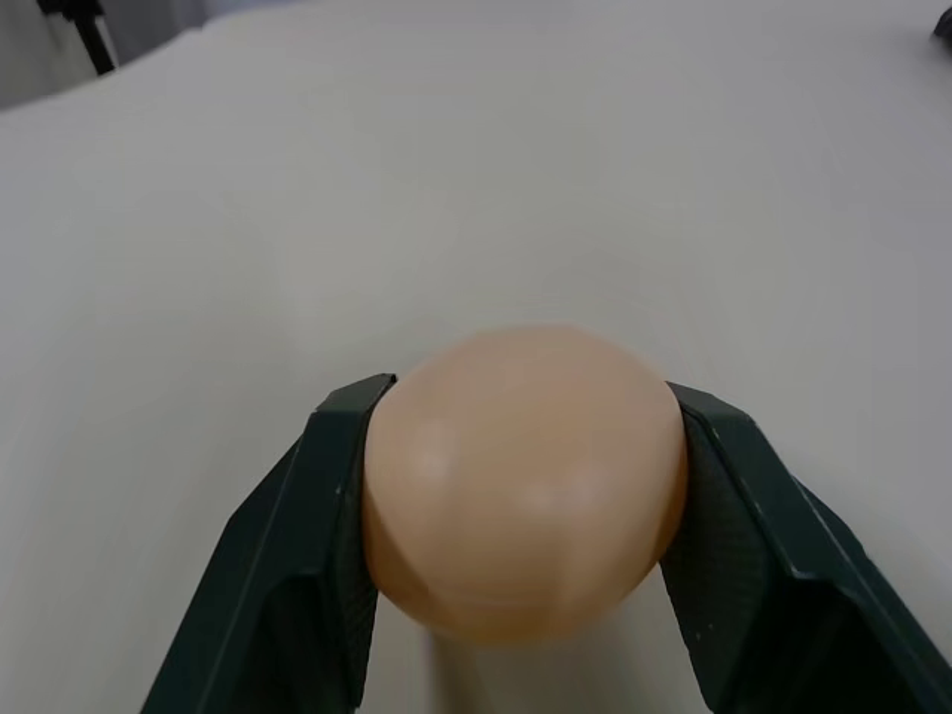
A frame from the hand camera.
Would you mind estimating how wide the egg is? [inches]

1.6 inches

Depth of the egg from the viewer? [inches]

2.6 inches

